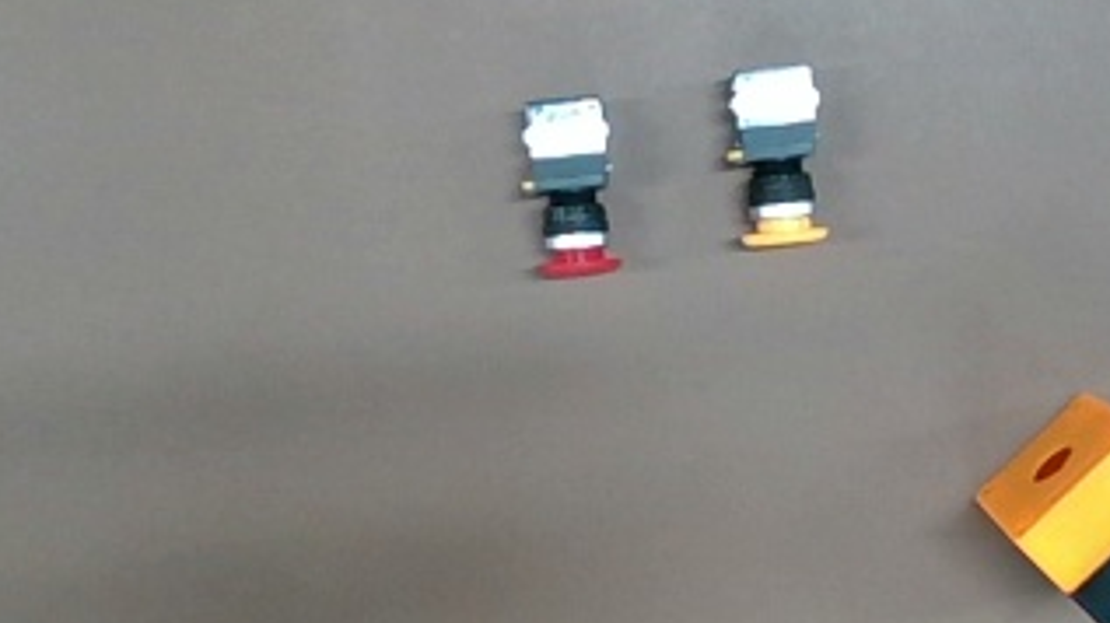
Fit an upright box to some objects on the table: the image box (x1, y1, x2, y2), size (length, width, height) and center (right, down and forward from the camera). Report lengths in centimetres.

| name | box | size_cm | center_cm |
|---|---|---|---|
| orange and black block | [728, 66, 830, 252] | [7.6, 3.7, 2.8] | [9.6, -6.8, 59.7] |

